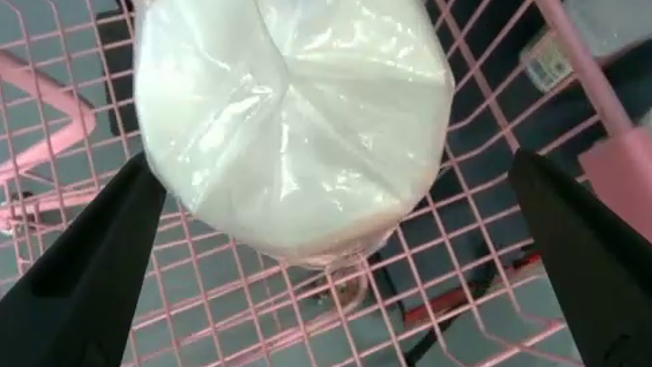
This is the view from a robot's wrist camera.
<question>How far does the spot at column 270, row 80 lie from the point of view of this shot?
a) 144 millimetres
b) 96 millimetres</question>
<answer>b)</answer>
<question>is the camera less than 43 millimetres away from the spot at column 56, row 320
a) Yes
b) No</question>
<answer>b)</answer>
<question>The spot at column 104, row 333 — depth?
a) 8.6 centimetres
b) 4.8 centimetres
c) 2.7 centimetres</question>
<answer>a)</answer>
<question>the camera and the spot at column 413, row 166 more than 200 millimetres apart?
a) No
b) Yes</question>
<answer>a)</answer>
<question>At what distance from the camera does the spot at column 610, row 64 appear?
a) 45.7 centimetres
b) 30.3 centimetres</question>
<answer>a)</answer>
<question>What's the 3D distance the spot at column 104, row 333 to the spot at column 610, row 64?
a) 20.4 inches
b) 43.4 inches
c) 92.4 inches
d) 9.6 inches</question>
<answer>a)</answer>
